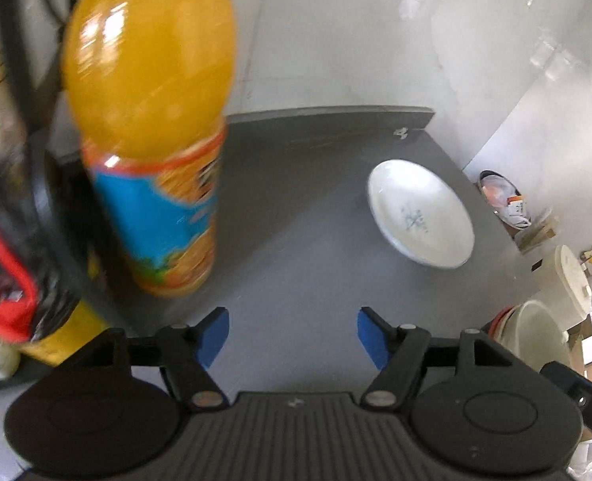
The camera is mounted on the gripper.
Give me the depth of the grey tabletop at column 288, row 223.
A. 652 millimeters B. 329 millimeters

B

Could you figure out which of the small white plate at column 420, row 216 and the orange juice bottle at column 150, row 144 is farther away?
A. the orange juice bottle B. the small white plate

B

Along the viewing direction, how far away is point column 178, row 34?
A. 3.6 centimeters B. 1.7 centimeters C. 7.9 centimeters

C

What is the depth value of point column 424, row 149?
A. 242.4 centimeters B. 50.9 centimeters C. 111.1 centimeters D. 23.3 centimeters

B

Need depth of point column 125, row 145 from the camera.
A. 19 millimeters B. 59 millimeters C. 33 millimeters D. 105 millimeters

D

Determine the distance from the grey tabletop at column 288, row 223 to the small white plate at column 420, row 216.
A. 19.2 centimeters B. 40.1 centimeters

A

